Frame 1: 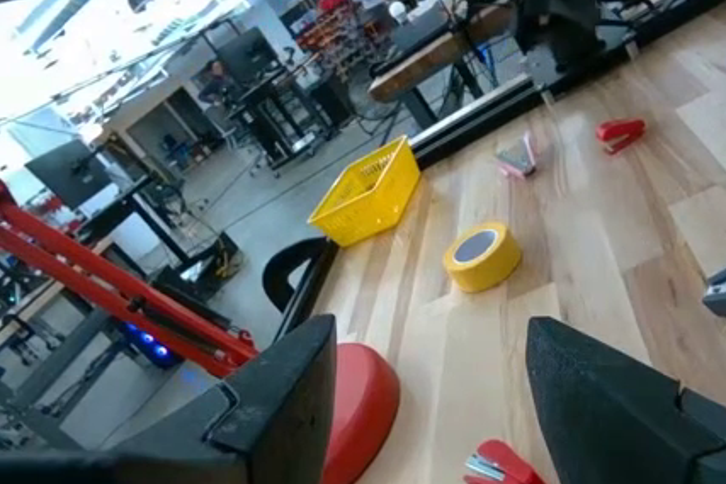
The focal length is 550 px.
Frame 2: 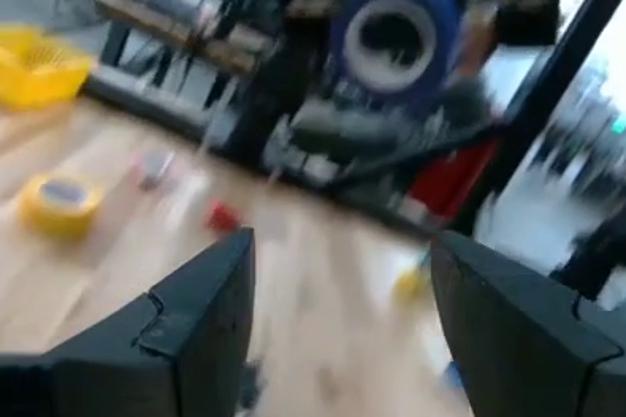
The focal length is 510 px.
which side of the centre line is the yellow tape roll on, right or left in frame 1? Right.
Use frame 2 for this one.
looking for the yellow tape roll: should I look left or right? Left.
